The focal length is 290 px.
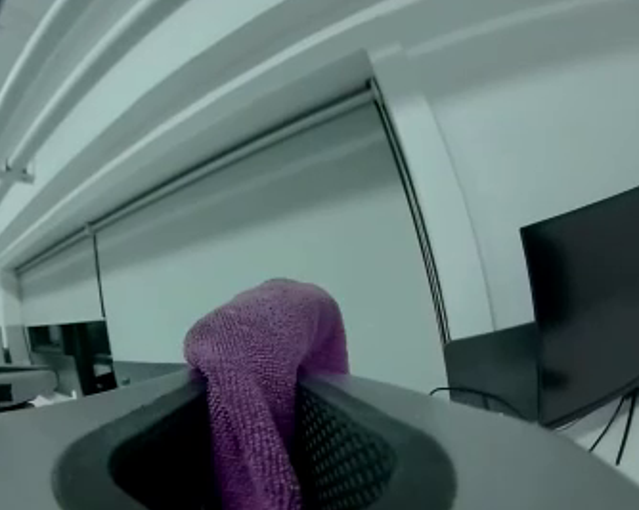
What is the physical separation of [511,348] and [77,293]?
2.244 meters

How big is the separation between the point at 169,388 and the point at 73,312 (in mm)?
2248

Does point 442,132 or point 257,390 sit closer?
point 257,390

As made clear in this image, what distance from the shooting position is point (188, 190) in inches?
47.07

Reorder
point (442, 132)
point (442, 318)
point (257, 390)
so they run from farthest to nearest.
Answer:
point (442, 318), point (442, 132), point (257, 390)

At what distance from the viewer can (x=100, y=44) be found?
0.581 meters

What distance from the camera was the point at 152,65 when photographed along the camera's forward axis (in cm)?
85.0

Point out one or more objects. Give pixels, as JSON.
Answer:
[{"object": "dark monitor", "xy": [624, 287]}]

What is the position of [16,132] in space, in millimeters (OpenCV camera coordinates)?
(-1370, -538, 804)

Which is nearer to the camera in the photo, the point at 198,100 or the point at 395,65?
the point at 395,65

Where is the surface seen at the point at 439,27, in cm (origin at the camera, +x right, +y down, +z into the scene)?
(36.3, -61.4, 65.9)

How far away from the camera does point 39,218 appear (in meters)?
1.428

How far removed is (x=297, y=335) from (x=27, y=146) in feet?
5.023

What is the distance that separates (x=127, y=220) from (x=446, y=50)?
161.4 centimetres

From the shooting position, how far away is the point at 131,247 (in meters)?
1.341

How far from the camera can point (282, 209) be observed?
1048 mm

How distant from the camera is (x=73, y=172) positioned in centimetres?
113.7

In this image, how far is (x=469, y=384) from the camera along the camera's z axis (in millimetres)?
619
